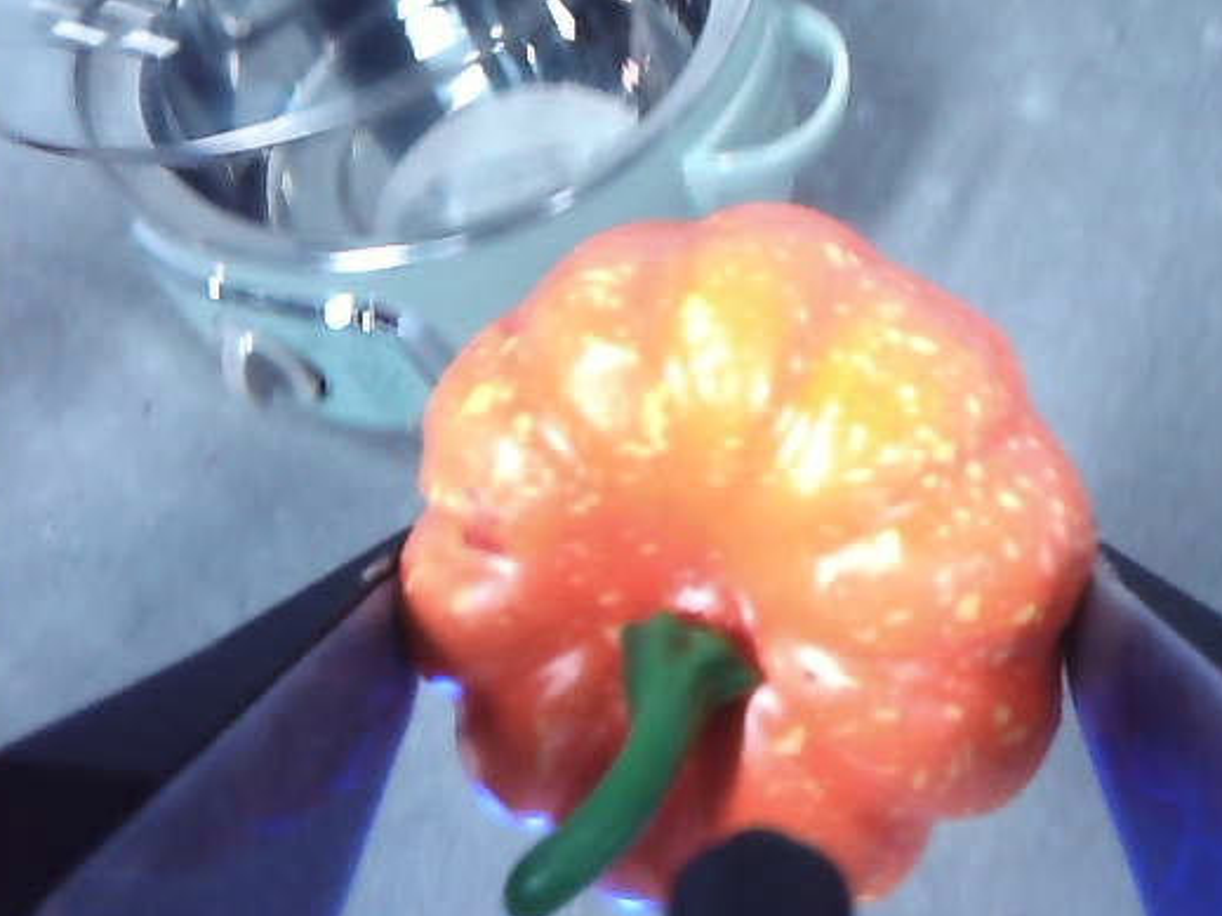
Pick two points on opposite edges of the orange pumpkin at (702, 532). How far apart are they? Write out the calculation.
Actual span ≈ 7.0 cm
Edges: (452, 367), (1041, 756)
Span in pixels = sqrt((1041 - 452)^2 + (756 - 367)^2) = 706 px
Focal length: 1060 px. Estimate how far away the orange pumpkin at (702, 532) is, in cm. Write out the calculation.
Distance = focal length * actual span / span in pixels = 1060 * 7.0 / 706 = 10.5 cm
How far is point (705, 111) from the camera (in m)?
0.334
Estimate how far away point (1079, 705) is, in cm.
10.7
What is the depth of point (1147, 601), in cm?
9.5
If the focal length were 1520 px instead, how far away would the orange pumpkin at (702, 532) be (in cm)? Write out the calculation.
Distance = focal length * actual span / span in pixels = 1520 * 7.0 / 706 = 15.1 cm
